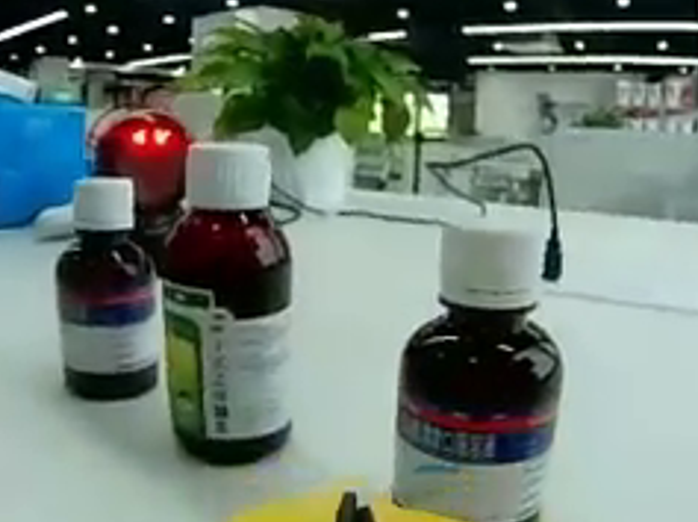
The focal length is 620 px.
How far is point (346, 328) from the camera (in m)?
0.391
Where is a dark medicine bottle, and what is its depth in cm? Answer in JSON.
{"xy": [478, 387], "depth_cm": 15.4}
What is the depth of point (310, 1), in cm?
538.0
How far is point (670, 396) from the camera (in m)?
0.278
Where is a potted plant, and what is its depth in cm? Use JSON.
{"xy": [307, 84], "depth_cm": 92.6}
